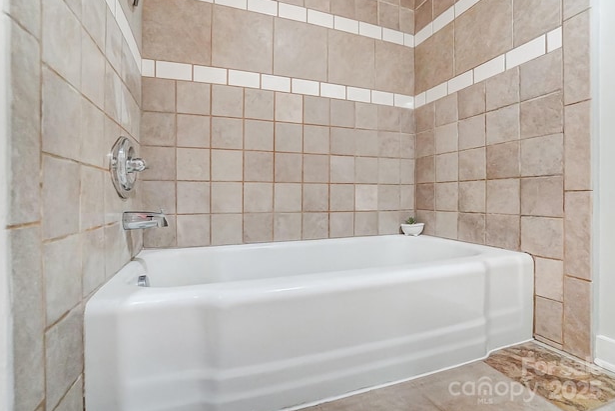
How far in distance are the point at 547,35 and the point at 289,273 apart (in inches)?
62.8

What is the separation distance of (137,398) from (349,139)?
1.54 m

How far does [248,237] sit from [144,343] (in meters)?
0.88

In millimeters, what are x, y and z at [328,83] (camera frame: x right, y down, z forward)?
(130, -734, 1724)

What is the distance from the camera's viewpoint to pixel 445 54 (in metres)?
1.71

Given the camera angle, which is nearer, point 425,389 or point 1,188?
point 1,188

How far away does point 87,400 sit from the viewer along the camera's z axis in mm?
699

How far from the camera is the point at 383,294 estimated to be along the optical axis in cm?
94

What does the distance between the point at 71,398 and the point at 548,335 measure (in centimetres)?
163

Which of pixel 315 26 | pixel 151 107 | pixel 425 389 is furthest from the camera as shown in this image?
pixel 315 26

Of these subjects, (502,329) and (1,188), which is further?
(502,329)

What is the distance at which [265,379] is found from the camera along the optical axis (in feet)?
2.68

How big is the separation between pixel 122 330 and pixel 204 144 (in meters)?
1.00

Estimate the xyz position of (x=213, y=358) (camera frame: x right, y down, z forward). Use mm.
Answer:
(-253, 409, 773)

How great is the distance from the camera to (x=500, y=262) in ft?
3.89

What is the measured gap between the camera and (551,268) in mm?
1197

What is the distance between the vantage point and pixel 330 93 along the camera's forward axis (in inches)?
68.1

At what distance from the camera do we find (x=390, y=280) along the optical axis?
945 mm

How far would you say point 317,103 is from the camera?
170 cm

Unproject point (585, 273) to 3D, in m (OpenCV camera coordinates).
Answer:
(1.04, 0.25, 1.09)

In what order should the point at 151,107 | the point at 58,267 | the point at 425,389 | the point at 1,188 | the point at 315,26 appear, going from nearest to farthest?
the point at 1,188, the point at 58,267, the point at 425,389, the point at 151,107, the point at 315,26

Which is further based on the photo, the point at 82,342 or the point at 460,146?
the point at 460,146

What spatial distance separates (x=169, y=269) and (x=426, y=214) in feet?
5.02
